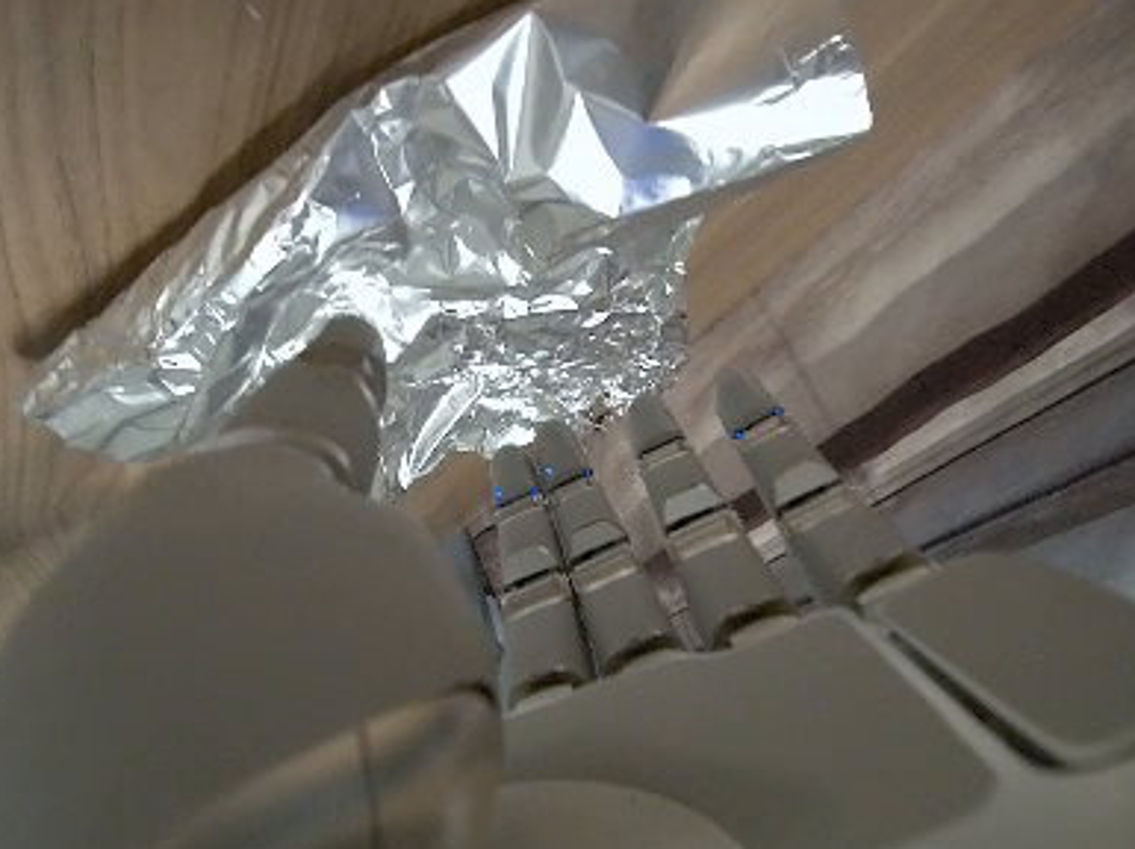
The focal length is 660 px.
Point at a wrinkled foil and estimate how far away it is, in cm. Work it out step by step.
Pixel: (473, 213)
Opposite edges: (87, 447), (860, 61)
Size in the image = √((860 - 87)² + (447 - 61)²) = 864 px
True size ≈ 28.5 cm
Distance from the camera = focal length × true size / size in the image = 660 × 28.5 / 864 = 21.8 cm
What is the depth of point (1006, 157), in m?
0.465
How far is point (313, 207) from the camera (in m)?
0.210
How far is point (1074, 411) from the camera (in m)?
0.450
